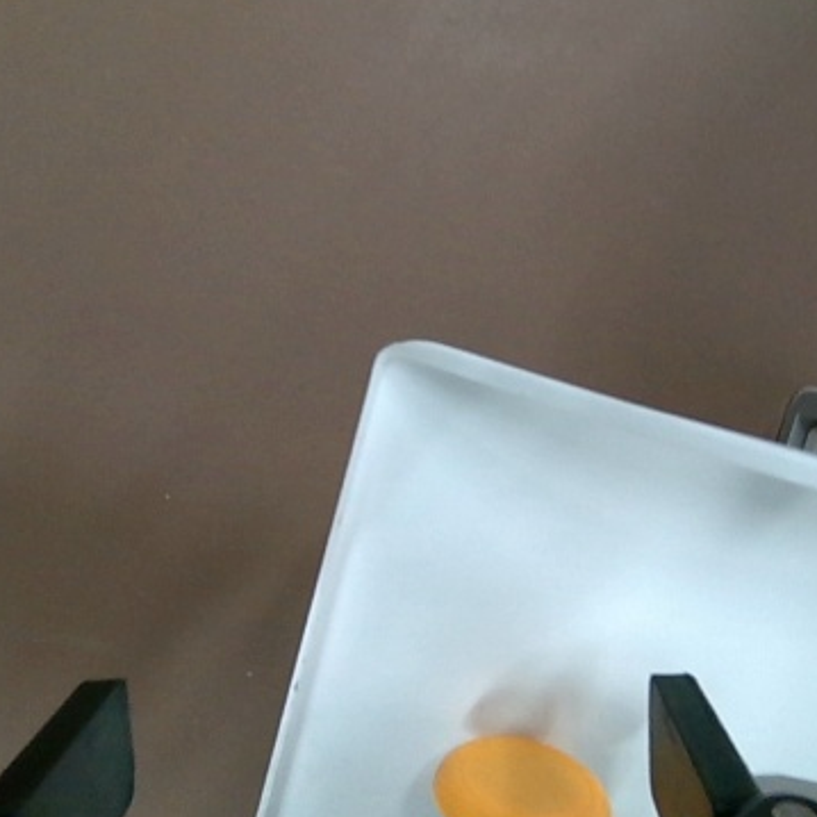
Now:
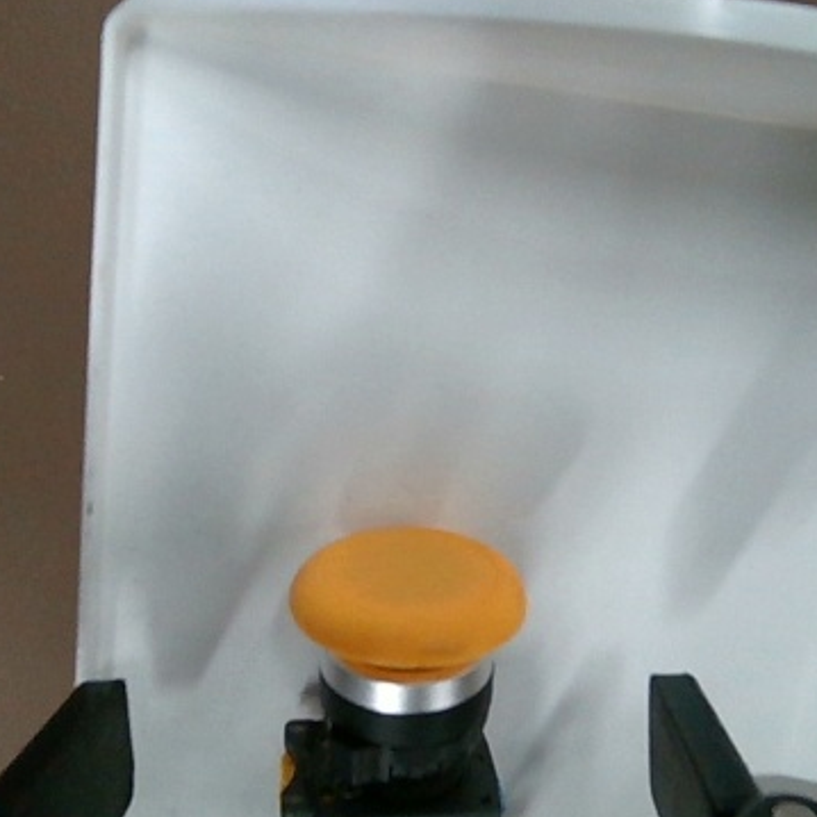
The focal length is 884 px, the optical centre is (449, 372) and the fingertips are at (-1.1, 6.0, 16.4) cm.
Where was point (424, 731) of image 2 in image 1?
out of view
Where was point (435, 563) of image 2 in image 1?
[548, 778]
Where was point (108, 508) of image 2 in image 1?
[308, 684]
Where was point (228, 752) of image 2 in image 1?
out of view
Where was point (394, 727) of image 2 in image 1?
out of view
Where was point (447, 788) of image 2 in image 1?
out of view
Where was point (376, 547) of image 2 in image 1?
[501, 749]
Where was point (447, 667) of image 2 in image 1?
out of view
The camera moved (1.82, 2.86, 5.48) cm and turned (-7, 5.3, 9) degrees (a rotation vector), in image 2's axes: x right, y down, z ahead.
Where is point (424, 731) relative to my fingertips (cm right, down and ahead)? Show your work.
Match in image 1: out of view, so can't triangulate
Estimated depth ≈ 14.7 cm
Right of the camera = (x - centre x) × depth / focal length = (424 - 449) × 14.7 / 884 = -0.4 cm
Down from the camera = (y - centre y) × depth / focal length = (731 - 372) × 14.7 / 884 = 6.0 cm
Offset = (right, down, depth) - fingertips = (-0.4, 6.0, 14.7) - (-1.1, 6.0, 16.4) = (0.7, 0.0, -1.7) cm
Would the fingertips close on that exact spot? yes
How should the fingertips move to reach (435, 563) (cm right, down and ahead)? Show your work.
Match in image 1: (548, 778)
Lens distortion: small
Corrected for the turn = (548, 778) rotated by (7, -5.3, -9) degrees = (514, 638)
Parallax in x = 514 - 435 = 79 px
Pixels from centre = 514 - 449 = 65 px
Depth = (focal length × move right - pixels from centre × move ahead) / parallax = (884 × 1.82 - 65 × 5.48) / 79 = (1608.88 - 356.2) / 79 = 1252.68 / 79 = 15.9 cm
Right of the camera = (x - centre x) × depth / focal length = (435 - 449) × 15.9 / 884 = -0.3 cm
Down from the camera = (y - centre y) × depth / focal length = (563 - 372) × 15.9 / 884 = 3.4 cm
Offset = (right, down, depth) - fingertips = (-0.3, 3.4, 15.9) - (-1.1, 6.0, 16.4) = (0.8, -2.6, -0.5) cm
Would the fingertips close on that exact spot? no
